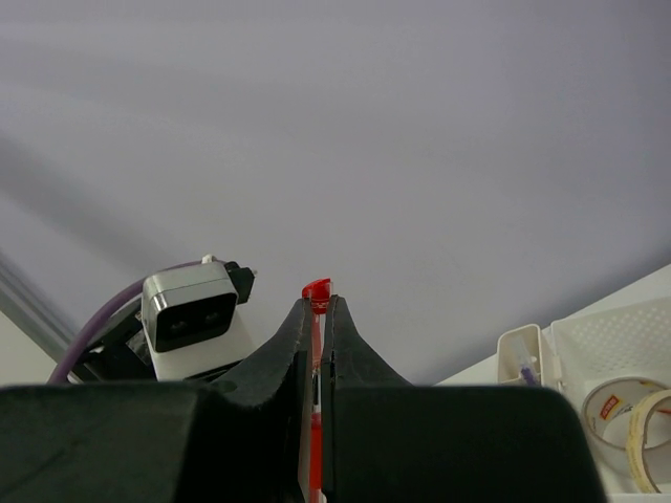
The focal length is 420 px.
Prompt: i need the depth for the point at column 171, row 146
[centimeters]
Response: 55.3 cm

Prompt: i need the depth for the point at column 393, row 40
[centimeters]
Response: 50.4 cm

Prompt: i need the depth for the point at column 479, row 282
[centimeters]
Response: 61.6 cm

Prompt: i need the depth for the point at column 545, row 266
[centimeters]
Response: 60.6 cm

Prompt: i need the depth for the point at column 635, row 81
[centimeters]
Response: 51.6 cm

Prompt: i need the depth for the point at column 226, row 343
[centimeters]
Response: 25.5 cm

